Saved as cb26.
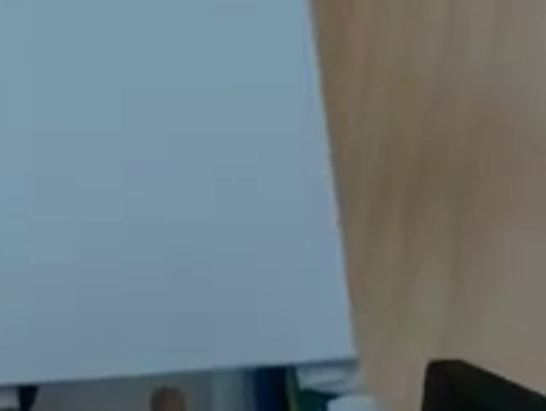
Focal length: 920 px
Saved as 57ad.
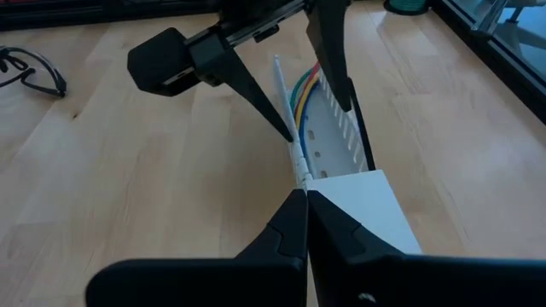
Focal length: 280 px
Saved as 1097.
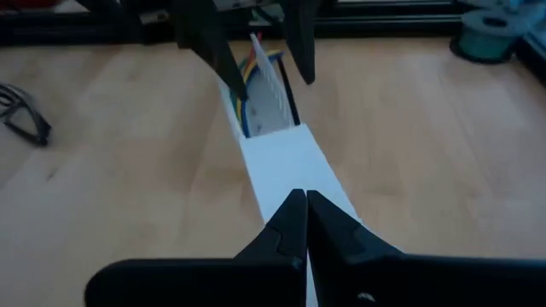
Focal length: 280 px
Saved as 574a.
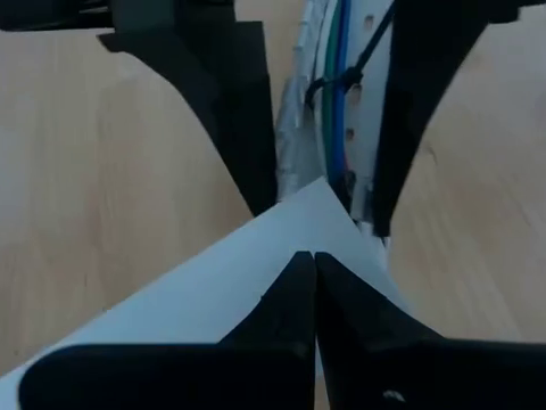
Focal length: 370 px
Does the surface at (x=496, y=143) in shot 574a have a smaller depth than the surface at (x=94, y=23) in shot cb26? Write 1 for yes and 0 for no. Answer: 0
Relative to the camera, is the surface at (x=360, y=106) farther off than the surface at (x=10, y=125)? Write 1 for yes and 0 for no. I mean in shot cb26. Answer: 1
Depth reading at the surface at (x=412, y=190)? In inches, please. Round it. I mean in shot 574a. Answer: 6 inches
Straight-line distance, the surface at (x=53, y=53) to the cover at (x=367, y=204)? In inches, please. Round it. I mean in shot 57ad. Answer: 20 inches
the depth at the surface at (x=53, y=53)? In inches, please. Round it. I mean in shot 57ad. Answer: 16 inches
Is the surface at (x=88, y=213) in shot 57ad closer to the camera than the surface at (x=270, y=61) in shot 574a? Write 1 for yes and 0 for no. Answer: 0
